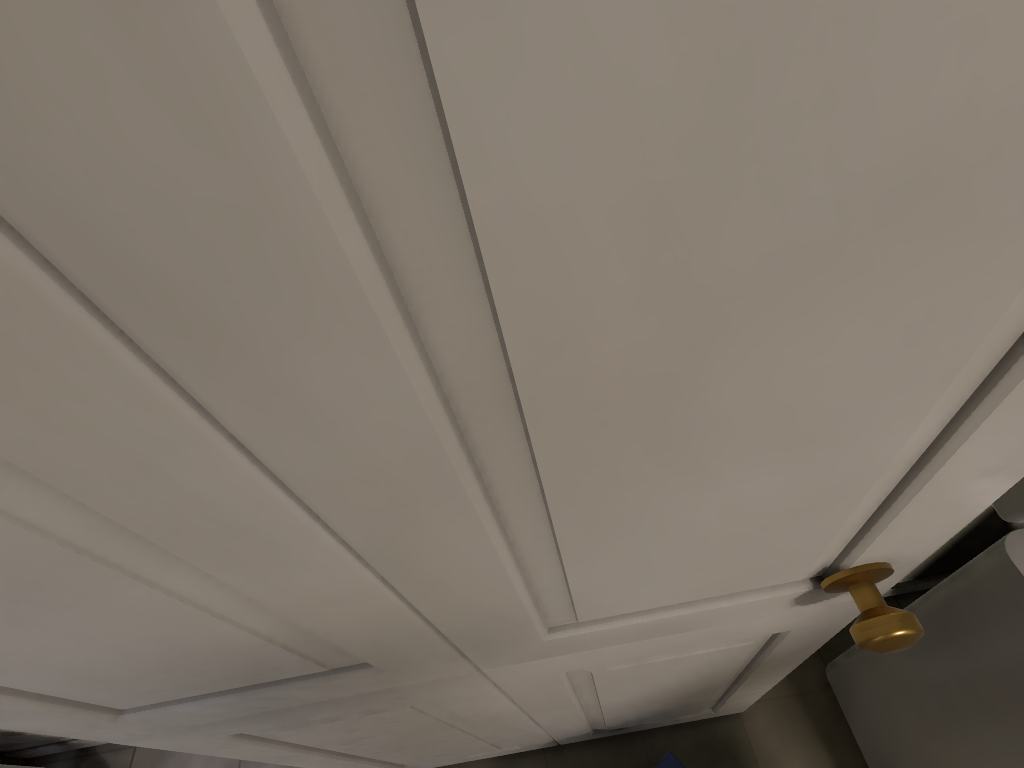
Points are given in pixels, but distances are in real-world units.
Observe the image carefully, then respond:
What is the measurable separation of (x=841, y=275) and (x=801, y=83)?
7.8 centimetres

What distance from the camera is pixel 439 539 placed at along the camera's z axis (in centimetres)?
30.3

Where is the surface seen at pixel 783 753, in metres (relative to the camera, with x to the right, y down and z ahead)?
(0.595, 0.810, 1.149)

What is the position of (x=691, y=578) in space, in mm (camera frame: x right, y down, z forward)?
(143, 155, 419)

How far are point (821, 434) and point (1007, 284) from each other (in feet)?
0.325

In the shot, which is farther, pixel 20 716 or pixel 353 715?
pixel 353 715

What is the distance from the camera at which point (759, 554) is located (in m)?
0.397

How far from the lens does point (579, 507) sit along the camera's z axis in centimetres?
29.6

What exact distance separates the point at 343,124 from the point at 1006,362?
12.20 inches

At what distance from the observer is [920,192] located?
0.162 meters

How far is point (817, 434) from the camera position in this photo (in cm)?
26.9

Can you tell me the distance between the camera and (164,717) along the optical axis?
53.3 centimetres

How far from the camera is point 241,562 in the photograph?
0.292 m

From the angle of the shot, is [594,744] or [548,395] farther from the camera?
[594,744]

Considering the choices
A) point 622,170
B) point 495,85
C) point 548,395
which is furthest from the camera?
point 548,395

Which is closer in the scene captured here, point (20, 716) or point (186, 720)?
point (20, 716)

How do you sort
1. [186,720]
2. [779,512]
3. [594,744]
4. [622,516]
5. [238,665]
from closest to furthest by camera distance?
[622,516]
[779,512]
[238,665]
[186,720]
[594,744]

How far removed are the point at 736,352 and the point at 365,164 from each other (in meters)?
0.154

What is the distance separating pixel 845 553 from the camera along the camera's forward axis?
0.440m

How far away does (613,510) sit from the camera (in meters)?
0.305

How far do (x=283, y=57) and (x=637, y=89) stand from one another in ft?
0.270

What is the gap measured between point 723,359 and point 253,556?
0.859ft

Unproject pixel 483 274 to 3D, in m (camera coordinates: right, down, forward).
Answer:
(-0.009, -0.035, 0.166)
